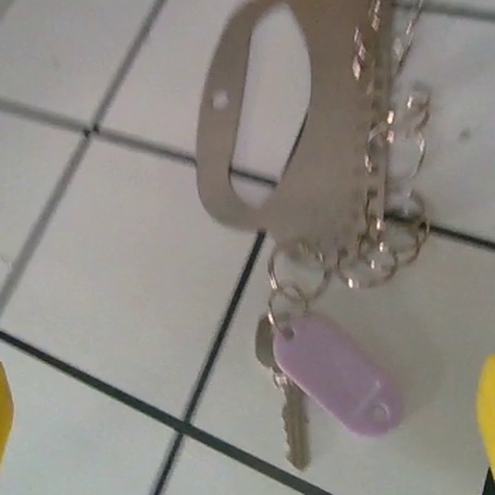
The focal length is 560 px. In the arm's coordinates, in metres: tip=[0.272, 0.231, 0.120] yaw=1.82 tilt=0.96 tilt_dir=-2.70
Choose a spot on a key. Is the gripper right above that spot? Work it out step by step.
Key: at (294, 400)
Going straight down, the gripper lands at: (326, 425)
Error right in the picture ≈ -0.011 m
Error up in the picture ≈ 0.008 m
Picture right, in the arm's axes = (cos(yaw), sin(yaw)) = (cos(1.82), sin(1.82)) = (-0.247, 0.969)
Picture up, in the arm's axes = (-sin(yaw), cos(yaw)) = (-0.969, -0.247)
Move = error right × picture right + error up × picture up = -0.011 × (-0.247, 0.969) + 0.008 × (-0.969, -0.247) = (-0.005, -0.013) m
New position = tip + move = (0.272, 0.231) + (-0.005, -0.013) = (0.267, 0.218) m
Distance to move = √((-0.005)² + (-0.013)²) = 0.014 m
Lined up (within 0.02 m)? 0.014 < 0.02, so yes
